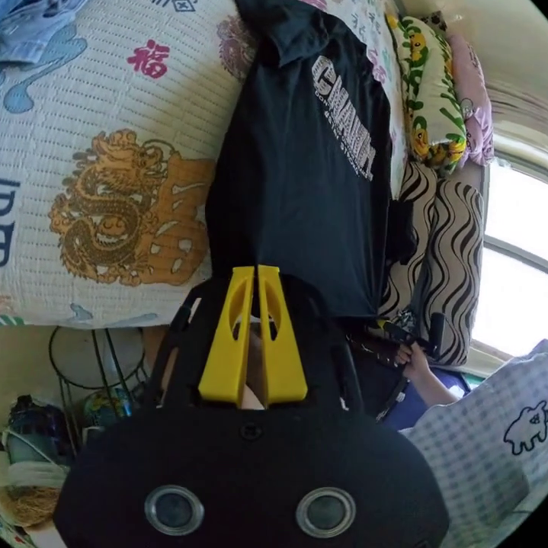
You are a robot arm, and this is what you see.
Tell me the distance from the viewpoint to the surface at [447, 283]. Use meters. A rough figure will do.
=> 0.95 m, roughly.
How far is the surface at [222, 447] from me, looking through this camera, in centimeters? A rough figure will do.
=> 4 cm, roughly.
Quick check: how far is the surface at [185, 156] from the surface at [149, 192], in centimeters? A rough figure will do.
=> About 6 cm, straight-line.
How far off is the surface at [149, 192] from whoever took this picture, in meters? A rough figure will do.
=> The camera is 0.19 m from the surface at [149, 192].
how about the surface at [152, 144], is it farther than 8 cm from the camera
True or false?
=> True
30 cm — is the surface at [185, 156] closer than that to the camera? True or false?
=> True
